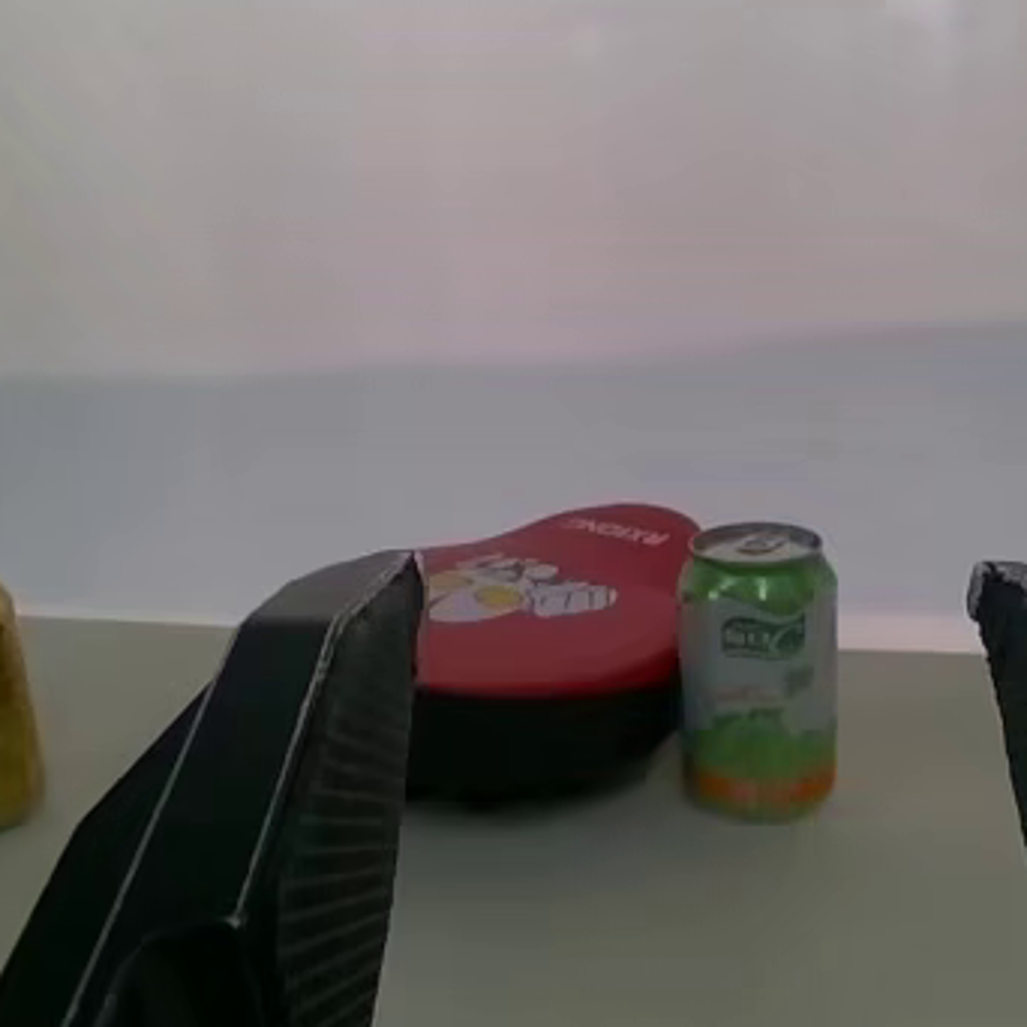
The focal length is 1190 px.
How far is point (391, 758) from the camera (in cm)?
8.6
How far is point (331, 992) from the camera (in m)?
0.07
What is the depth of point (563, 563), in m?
0.58
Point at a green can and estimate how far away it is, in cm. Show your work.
Location: (761, 584)
Edge pixels: (758, 524), (758, 818)
Size in pixels = 818 - 524 = 294 px
Actual size ≈ 11.9 cm
Distance = focal length × actual size / size in pixels = 1190 × 11.9 / 294 = 48.2 cm
